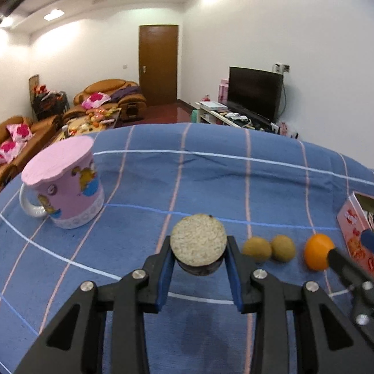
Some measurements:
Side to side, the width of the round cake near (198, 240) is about 33 millimeters.
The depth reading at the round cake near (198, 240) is 100 millimeters.
